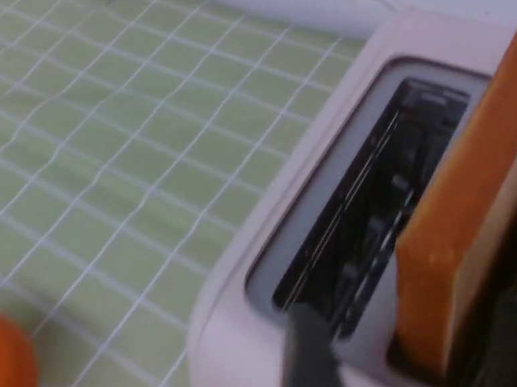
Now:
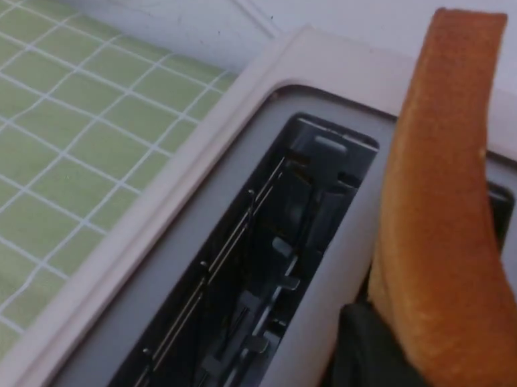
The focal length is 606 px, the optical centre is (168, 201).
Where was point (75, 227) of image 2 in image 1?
[224, 184]
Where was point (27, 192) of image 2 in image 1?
[183, 159]
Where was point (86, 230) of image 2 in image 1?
[233, 185]
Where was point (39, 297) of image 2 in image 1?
[203, 240]
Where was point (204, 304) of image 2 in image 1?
[336, 226]
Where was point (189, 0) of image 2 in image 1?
out of view
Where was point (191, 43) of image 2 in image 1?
[311, 15]
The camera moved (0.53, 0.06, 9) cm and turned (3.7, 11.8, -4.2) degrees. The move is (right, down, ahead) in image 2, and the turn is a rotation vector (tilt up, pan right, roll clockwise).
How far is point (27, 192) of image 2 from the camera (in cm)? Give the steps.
Same point in image 1: (183, 159)
Lens distortion: small
Corrected for the turn = (183, 159) rotated by (-3.7, -11.8, 4.2) degrees = (59, 195)
Disparity in x = 59 - 27 = 32 px
Pixels from centre = 59 - 168 = -109 px
Depth = (focal length * move right - pixels from centre * move ahead) / disparity = (606 * 0.53 - (-109) * 9) / 32 = (321.18 - (-981)) / 32 = 1302.18 / 32 = 40.7 cm
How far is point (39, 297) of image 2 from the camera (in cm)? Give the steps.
Same point in image 1: (203, 240)
Lens distortion: small
Corrected for the turn = (203, 240) rotated by (-3.7, -11.8, 4.2) degrees = (73, 278)
Disparity in x = 73 - 39 = 34 px
Pixels from centre = 73 - 168 = -95 px
Depth = (focal length * move right - pixels from centre * move ahead) / disparity = (606 * 0.53 - (-95) * 9) / 34 = (321.18 - (-855)) / 34 = 1176.18 / 34 = 34.6 cm
